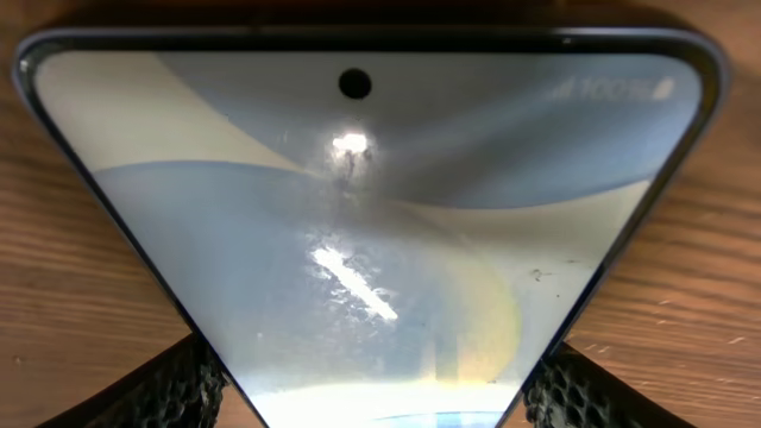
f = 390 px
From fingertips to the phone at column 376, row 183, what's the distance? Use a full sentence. Measured from the fingertips, the phone at column 376, row 183 is 5.3 centimeters away.
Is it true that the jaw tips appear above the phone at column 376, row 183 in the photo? No.
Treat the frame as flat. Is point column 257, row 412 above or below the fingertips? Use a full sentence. In the frame, point column 257, row 412 is below the fingertips.
